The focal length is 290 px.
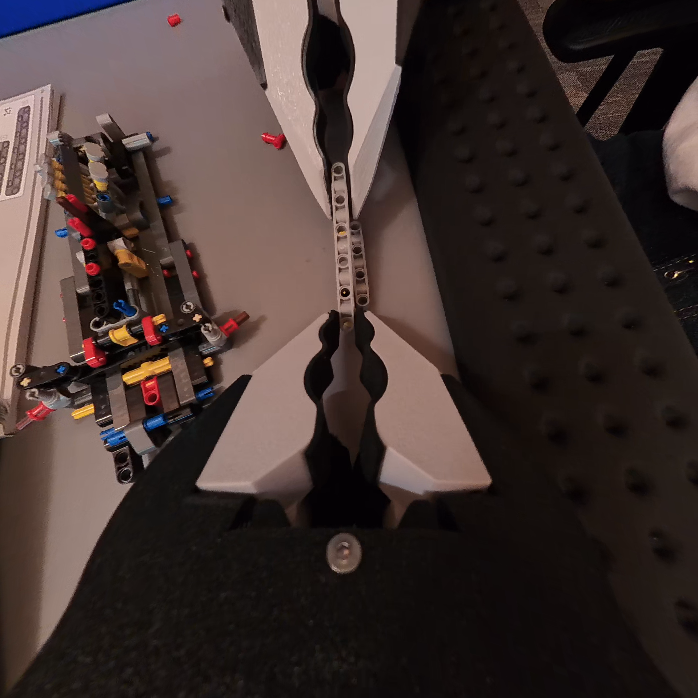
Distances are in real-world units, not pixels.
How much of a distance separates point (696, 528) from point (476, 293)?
0.119 meters

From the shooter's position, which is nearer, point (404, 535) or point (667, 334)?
point (404, 535)

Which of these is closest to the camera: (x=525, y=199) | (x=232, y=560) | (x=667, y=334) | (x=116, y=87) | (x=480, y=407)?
(x=232, y=560)

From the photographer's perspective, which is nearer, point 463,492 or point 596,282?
point 463,492

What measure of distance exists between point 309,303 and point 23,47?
14.57 inches

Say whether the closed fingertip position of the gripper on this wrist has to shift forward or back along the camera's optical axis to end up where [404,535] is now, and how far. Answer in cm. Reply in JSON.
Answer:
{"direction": "back", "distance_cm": 10.1}

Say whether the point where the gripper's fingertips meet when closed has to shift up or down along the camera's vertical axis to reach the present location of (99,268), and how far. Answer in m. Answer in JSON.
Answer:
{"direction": "up", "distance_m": 0.025}

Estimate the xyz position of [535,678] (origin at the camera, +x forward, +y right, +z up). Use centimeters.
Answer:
(3.8, 2.4, -4.2)

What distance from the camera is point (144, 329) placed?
5.59 inches

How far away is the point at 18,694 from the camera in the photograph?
39mm

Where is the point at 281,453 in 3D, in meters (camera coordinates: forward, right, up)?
(0.071, -0.016, -0.025)

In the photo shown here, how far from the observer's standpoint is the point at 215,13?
0.839 ft

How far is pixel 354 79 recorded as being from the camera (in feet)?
0.432

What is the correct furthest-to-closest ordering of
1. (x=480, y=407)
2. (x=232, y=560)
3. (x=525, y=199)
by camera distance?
(x=525, y=199), (x=480, y=407), (x=232, y=560)

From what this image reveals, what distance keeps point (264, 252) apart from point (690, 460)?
0.731 feet

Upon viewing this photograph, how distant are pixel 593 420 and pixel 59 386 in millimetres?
244

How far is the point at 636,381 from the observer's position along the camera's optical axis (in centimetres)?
12.4

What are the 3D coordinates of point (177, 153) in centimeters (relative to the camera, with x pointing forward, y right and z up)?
(21.0, -12.3, 14.0)

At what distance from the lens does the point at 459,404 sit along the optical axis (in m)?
0.085

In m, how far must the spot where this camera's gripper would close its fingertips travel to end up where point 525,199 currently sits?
0.113

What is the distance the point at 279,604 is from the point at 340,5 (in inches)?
7.86

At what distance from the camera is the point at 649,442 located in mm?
117

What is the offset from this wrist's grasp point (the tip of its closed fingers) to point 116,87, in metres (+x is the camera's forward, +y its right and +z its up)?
(0.083, -0.187, 0.196)

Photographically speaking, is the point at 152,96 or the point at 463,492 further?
the point at 152,96

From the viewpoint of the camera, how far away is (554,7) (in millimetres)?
266

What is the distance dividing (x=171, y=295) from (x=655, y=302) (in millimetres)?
245

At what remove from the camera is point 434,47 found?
19.4 centimetres
